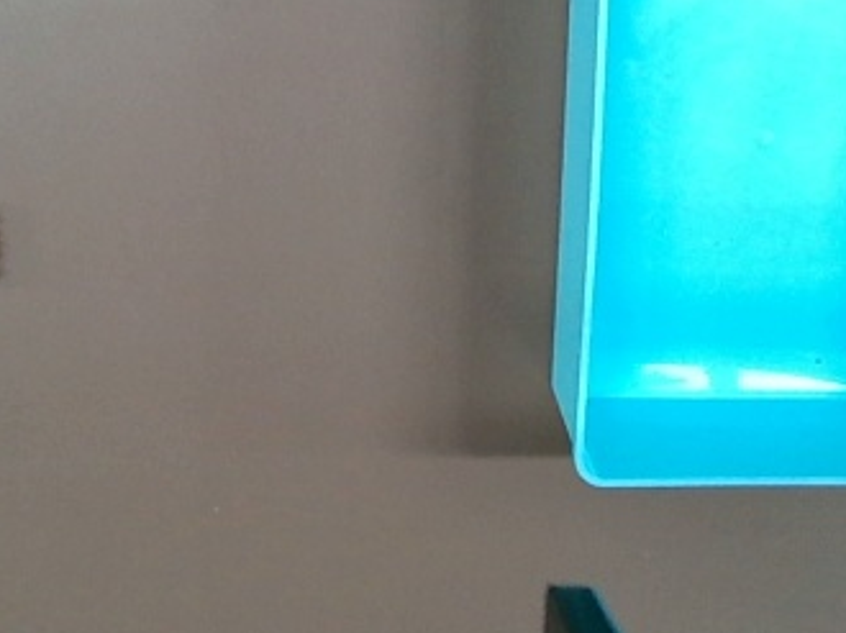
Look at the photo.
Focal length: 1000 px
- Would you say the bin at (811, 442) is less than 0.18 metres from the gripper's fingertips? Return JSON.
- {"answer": false}
